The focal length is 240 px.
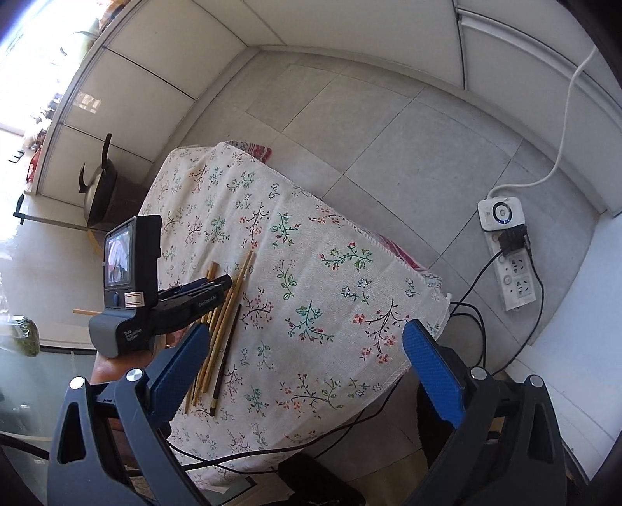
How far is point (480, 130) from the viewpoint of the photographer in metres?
0.40

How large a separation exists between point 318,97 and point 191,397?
33.95 inches

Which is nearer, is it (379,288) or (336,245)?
(379,288)

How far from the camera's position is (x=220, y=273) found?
1.087 feet

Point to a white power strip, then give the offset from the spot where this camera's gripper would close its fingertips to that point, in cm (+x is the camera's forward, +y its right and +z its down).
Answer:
(510, 283), offset (18.8, 36.9, 1.0)

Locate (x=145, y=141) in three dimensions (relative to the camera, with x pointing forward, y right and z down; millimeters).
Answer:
(929, -844, -606)

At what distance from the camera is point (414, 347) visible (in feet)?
0.32

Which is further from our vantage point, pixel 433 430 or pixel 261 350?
pixel 433 430

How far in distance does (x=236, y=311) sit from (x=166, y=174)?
0.42 m

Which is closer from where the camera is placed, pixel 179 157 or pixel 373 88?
pixel 179 157

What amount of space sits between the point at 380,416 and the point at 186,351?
49.4 centimetres

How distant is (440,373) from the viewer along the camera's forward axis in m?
0.07

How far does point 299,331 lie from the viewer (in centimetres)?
24.9

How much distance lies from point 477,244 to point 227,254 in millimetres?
455

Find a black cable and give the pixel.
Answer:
(271, 451)

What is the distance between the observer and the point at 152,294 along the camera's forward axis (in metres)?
0.17

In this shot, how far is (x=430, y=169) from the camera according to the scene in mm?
454

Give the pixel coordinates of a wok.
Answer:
(98, 190)

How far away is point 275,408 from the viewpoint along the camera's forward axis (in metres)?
0.24

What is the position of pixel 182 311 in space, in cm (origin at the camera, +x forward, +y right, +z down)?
(18.1, -10.6, 4.6)
